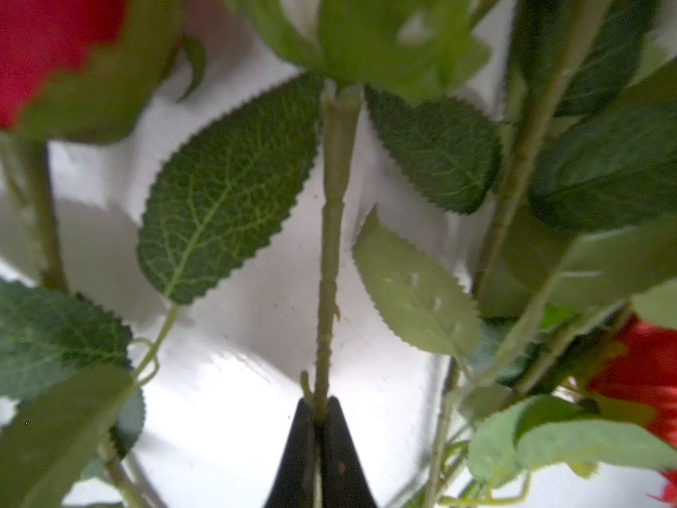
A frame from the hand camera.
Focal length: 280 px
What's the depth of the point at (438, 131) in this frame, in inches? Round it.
Roughly 3 in.
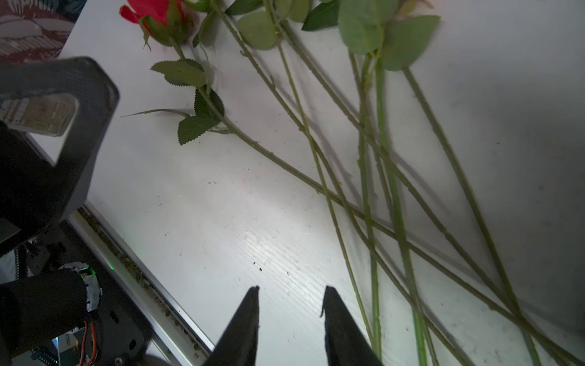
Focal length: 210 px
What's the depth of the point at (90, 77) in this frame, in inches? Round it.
Roughly 3 in.
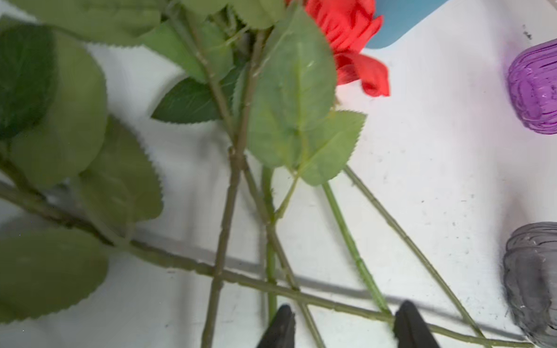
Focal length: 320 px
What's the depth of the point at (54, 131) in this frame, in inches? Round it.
Roughly 5 in.
